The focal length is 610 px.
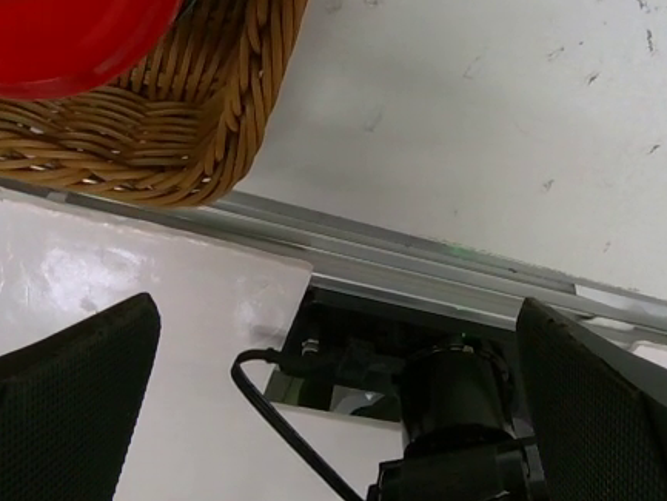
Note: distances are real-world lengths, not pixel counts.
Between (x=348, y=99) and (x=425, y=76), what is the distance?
35 millimetres

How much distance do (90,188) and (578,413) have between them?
18.1 cm

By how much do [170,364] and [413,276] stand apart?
0.529ft

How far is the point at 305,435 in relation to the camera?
43.0 centimetres

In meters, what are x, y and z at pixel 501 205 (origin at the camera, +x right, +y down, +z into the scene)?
(0.084, -0.022, 0.298)

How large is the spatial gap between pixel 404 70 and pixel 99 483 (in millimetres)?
195

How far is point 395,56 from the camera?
24.8 centimetres

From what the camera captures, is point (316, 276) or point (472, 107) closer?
point (472, 107)

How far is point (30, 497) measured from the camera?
97 millimetres

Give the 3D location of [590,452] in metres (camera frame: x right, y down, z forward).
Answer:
(0.043, 0.034, 0.100)

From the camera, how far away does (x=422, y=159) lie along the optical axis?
0.28 metres

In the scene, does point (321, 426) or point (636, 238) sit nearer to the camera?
point (636, 238)

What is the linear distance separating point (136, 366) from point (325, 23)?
0.16m

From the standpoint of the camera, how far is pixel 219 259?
12.65 inches

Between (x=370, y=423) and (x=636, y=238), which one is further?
(x=370, y=423)

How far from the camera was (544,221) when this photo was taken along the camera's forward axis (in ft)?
0.99

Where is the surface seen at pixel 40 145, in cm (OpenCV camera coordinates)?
(-10.2, -3.6, 21.3)

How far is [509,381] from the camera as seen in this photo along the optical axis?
0.35 m

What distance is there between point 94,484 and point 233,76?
127 millimetres

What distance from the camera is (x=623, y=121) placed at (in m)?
0.26

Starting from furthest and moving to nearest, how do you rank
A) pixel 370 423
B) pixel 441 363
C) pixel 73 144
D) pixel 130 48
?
pixel 370 423 > pixel 441 363 > pixel 73 144 > pixel 130 48

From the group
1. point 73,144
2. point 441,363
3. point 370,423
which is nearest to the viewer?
point 73,144

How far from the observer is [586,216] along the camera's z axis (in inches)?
11.82
